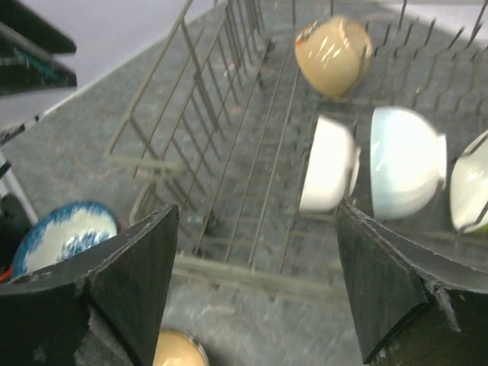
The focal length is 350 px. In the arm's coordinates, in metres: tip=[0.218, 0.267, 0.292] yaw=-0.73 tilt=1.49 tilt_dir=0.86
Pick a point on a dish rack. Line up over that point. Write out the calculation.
Dish rack: pixel (210, 143)
Spot straight below the gripper: (298, 332)
Gap right in the picture ≈ -0.121 m
Gap up in the picture ≈ 0.275 m
Picture right, in the arm's axes = (cos(yaw), sin(yaw)) = (cos(-0.73), sin(-0.73)) = (0.745, -0.667)
Picture up, in the arm's axes = (-sin(yaw), cos(yaw)) = (0.667, 0.745)
Move = gap right × picture right + gap up × picture up = -0.121 × (0.745, -0.667) + 0.275 × (0.667, 0.745) = (0.093, 0.286) m
Goal = tip + move = (0.218, 0.267) + (0.093, 0.286) = (0.311, 0.553) m
Distance to move = √(0.093² + 0.286²) = 0.301 m
Already lined up (within 0.02 m)? 0.301 ≥ 0.02, so no
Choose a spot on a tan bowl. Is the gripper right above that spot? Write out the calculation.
Tan bowl: pixel (332, 41)
Spot straight below the gripper: (298, 332)
Gap right in the picture ≈ 0.070 m
Gap up in the picture ≈ 0.320 m
Picture right, in the arm's axes = (cos(yaw), sin(yaw)) = (cos(-0.73), sin(-0.73)) = (0.745, -0.667)
Picture up, in the arm's axes = (-sin(yaw), cos(yaw)) = (0.667, 0.745)
Move = gap right × picture right + gap up × picture up = 0.070 × (0.745, -0.667) + 0.320 × (0.667, 0.745) = (0.266, 0.192) m
Goal = tip + move = (0.218, 0.267) + (0.266, 0.192) = (0.484, 0.459) m
Distance to move = √(0.266² + 0.192²) = 0.328 m
Lined up (within 0.02 m)? 0.328 ≥ 0.02, so no
